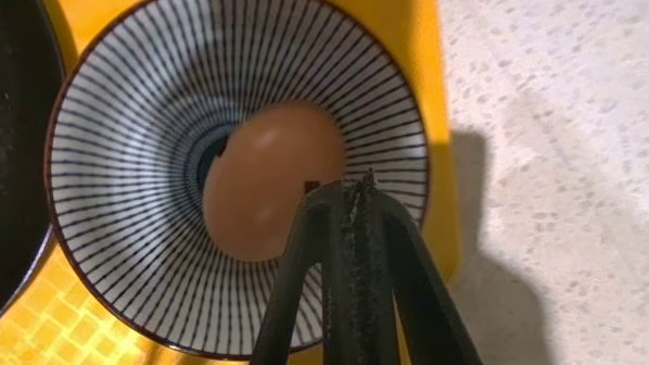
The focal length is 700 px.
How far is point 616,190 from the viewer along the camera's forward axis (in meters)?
0.295

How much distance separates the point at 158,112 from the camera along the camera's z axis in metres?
0.243

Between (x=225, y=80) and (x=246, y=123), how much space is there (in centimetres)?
2.0

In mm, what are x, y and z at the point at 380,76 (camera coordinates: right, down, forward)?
(17, -33, 225)

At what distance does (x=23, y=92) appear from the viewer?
0.247 meters

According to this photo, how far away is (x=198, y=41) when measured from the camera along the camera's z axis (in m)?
0.228

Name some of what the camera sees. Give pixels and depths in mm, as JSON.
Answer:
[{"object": "brown egg", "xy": [269, 178], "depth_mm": 230}, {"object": "striped bowl", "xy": [127, 175], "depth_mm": 239}]

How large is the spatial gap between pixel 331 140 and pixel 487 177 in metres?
0.083

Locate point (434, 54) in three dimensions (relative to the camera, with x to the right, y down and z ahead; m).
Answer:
(0.038, -0.045, 0.255)

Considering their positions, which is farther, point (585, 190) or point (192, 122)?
point (585, 190)

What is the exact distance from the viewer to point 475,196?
28.7 cm

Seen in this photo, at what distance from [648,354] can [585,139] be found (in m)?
0.096

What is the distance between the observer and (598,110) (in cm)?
29.3

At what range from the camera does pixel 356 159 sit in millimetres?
241

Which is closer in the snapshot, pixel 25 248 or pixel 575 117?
pixel 25 248

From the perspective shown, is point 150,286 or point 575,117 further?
point 575,117

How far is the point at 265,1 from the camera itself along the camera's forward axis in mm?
218

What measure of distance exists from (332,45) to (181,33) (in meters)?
0.048
